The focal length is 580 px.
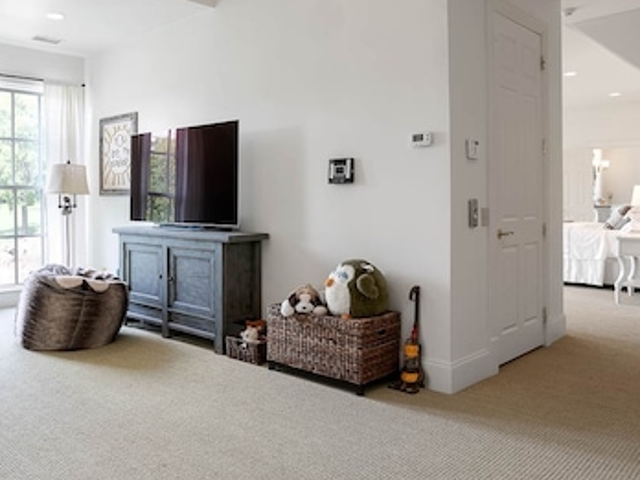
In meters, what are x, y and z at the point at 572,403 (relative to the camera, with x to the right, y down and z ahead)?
(1.33, 0.87, 3.58)

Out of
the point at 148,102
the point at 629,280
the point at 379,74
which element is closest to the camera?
the point at 379,74

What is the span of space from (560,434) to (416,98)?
1.92 m

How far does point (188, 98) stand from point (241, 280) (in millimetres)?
1760

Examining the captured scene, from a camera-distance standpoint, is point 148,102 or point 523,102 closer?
point 523,102

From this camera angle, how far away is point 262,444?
2757 millimetres

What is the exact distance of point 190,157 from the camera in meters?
4.67

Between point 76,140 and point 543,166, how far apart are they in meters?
4.58

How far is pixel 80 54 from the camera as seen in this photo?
6050 millimetres

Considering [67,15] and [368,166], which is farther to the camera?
[67,15]

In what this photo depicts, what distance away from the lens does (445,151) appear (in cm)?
353

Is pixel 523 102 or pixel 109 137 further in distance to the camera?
pixel 109 137

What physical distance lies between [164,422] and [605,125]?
10.3 metres

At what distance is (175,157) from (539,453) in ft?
10.9

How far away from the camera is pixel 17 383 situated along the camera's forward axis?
11.1 ft

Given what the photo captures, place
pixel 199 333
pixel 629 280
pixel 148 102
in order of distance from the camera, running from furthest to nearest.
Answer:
pixel 629 280 → pixel 148 102 → pixel 199 333

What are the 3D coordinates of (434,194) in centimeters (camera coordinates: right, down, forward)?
(65, -28, 359)

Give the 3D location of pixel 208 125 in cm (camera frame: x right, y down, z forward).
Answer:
(-89, -91, 452)

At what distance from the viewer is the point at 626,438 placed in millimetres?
3131

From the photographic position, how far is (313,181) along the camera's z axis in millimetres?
4185

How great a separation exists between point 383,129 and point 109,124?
339 cm

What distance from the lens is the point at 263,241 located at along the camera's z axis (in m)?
4.53

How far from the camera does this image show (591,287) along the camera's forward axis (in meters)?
7.95
